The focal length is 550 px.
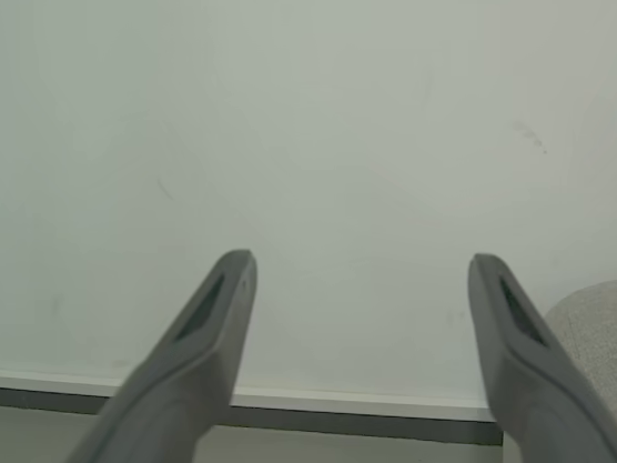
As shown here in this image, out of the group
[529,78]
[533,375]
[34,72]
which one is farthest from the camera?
[34,72]

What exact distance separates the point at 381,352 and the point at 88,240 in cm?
40.3

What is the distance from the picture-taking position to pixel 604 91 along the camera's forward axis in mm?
504

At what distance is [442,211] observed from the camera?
59.8 centimetres

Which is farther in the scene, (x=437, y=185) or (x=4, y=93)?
(x=4, y=93)

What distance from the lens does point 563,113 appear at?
0.52 m

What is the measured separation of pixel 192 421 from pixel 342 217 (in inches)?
21.69

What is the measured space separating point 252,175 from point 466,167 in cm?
24.2

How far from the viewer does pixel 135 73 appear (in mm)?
626

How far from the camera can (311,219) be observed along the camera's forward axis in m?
0.64

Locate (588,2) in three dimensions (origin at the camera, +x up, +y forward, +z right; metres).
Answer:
(0.212, 0.478, 0.258)

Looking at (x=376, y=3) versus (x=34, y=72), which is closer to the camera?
(x=376, y=3)

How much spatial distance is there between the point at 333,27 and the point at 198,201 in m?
0.26

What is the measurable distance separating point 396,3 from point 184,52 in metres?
0.23

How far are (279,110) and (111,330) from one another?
1.342 feet

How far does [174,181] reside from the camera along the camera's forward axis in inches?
26.33

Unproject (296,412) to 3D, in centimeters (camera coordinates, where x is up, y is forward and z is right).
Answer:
(-25.5, 77.4, -1.6)

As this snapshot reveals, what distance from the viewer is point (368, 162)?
597mm

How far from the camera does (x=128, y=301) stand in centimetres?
76.4

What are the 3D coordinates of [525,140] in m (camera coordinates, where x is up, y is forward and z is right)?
(0.094, 0.542, 0.223)

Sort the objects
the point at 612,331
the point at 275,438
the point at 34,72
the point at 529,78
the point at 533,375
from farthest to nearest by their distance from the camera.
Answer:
the point at 275,438, the point at 34,72, the point at 529,78, the point at 612,331, the point at 533,375

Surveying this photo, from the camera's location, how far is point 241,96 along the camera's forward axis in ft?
1.98

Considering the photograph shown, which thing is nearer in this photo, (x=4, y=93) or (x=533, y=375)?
(x=533, y=375)
